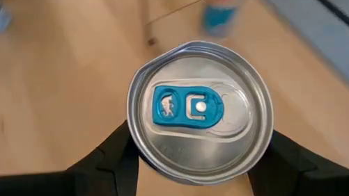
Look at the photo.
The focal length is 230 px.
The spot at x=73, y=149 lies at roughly 32.2 cm from the camera.
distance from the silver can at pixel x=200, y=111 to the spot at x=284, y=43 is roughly 33.4 cm
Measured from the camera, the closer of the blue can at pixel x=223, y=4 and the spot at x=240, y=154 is the spot at x=240, y=154.
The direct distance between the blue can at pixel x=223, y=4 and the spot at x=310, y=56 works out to 16.8 cm.
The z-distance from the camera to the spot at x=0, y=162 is 31.0 cm.
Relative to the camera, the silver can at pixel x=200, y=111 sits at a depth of 8.4 cm.
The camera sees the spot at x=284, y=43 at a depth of 36.0 cm.
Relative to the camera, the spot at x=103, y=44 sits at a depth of 39.8 cm.
